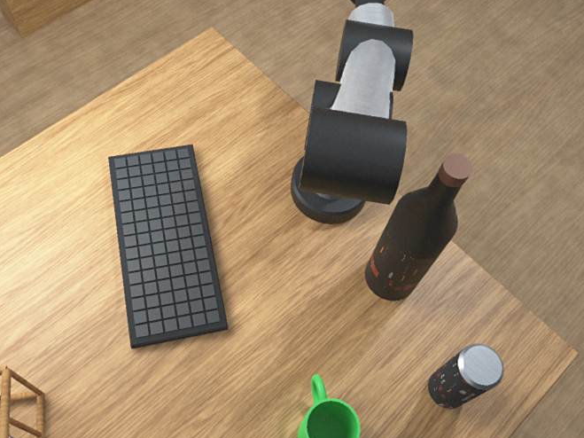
<question>Estimate depth: pixel column 401, row 217. (Unit: millimeters) Roughly is fine.</question>
<answer>704</answer>
<question>Camera distance of the can located at column 466, row 376 in millimeters? Roughly is fine.</question>
<answer>691</answer>
<question>Can you tell if the keyboard located at column 165, row 246 is closer to the camera than pixel column 341, row 11?</question>
<answer>Yep</answer>
<question>Answer this for the image: the bottle located at column 417, row 232 closer to the camera than pixel column 428, row 172?</question>
<answer>Yep</answer>
<question>Estimate the camera's range to the mug located at column 328, row 418. (Unit: millimeters) Roughly is fine.</question>
<answer>782</answer>
<question>What's the z-distance of pixel column 447, row 252 from the camera in millimeters? Roughly is fine.</question>
<answer>910</answer>
<question>How far from the camera would you say pixel column 338, row 217 is in millimeters? Roughly is fine.</question>
<answer>894</answer>
